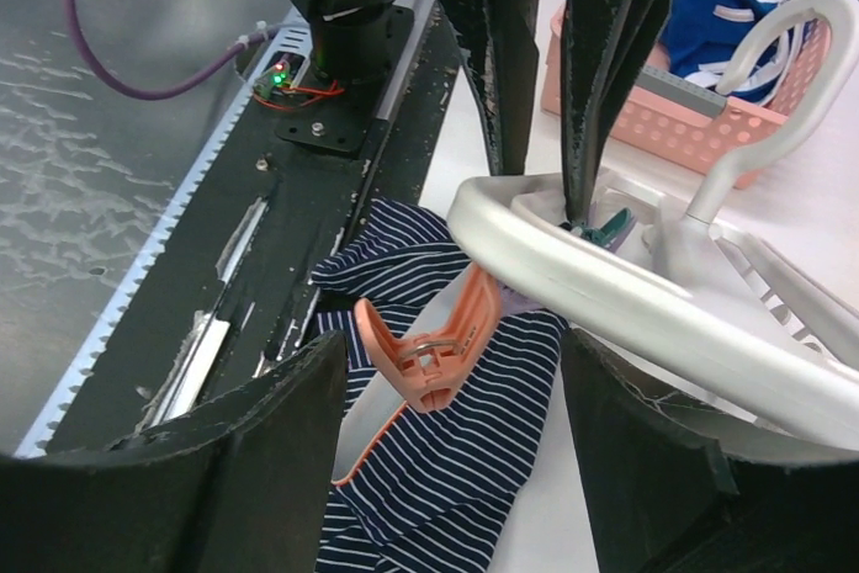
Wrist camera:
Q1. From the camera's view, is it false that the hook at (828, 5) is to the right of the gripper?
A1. no

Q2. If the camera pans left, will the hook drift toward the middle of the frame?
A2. no

